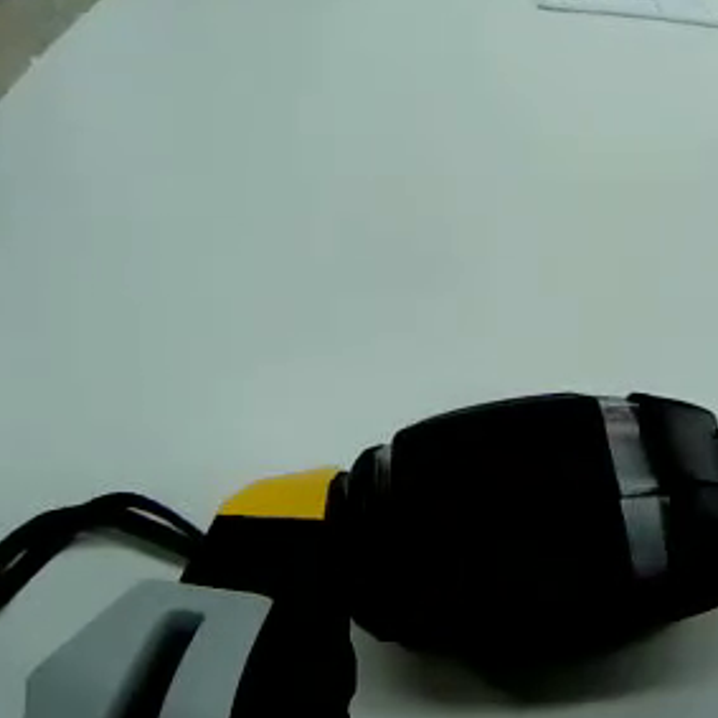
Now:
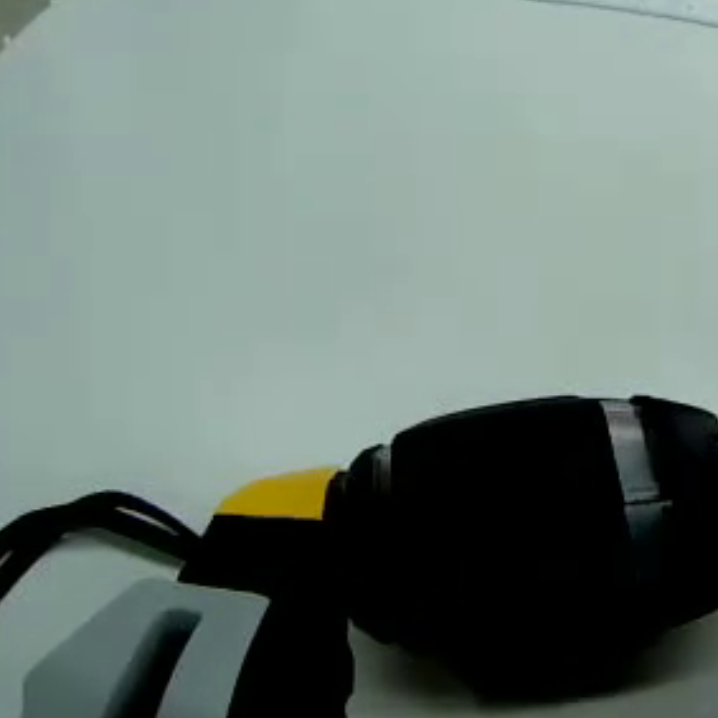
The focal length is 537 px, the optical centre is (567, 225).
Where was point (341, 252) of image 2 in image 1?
[356, 260]
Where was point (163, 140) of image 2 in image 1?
[184, 154]
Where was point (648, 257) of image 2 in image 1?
[664, 261]
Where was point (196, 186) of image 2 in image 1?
[216, 198]
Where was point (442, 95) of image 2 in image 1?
[459, 104]
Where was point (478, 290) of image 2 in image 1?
[491, 296]
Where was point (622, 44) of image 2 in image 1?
[640, 50]
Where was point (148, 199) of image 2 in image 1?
[168, 210]
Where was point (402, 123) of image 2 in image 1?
[418, 133]
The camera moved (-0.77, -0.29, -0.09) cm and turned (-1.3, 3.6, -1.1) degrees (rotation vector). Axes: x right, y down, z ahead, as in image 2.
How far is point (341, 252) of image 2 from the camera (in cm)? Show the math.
In image 1: (356, 260)
Lens distortion: too large to triangulate
Estimated depth ~ 19.6 cm
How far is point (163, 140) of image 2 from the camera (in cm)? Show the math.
In image 1: (184, 154)
Lens distortion: too large to triangulate
Estimated depth ~ 21.3 cm
